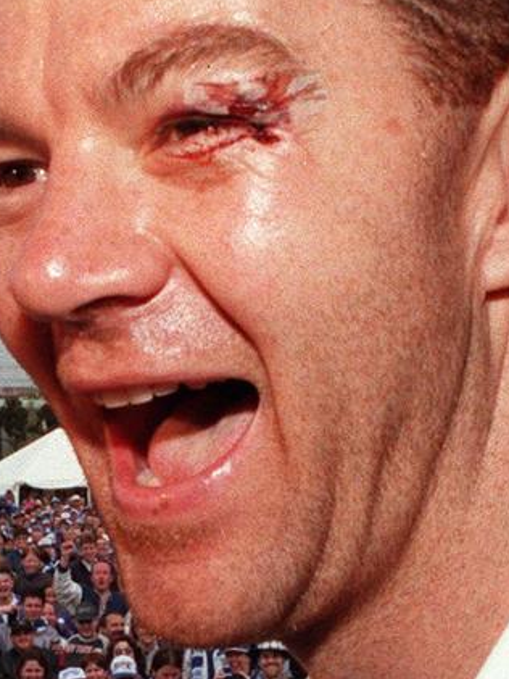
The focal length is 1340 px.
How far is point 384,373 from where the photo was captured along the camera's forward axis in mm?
1094

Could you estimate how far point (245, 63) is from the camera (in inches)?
43.6

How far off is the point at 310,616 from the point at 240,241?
0.33 metres

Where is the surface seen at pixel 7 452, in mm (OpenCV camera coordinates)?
(-13061, 5978, 71313)

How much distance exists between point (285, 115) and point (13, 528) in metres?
22.8

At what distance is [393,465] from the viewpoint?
1123 millimetres

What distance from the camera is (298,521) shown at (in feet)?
3.59

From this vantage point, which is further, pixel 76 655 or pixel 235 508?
pixel 76 655

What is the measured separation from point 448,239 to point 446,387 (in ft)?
0.42

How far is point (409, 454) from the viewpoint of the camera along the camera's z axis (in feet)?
3.71

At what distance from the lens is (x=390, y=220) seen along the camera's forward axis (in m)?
1.09

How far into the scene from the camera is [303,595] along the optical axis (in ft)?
3.68

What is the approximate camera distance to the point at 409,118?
1.11m

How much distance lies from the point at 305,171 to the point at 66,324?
9.6 inches

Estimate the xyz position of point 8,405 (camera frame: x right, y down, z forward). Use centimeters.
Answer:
(-1237, 334, 6803)

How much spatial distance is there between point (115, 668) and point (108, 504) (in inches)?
359

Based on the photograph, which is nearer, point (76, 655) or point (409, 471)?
point (409, 471)

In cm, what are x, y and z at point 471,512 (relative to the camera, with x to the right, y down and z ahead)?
(19, 15, 118)

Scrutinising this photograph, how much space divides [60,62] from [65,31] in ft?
0.09

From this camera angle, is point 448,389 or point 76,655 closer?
point 448,389

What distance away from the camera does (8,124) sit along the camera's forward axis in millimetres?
1185
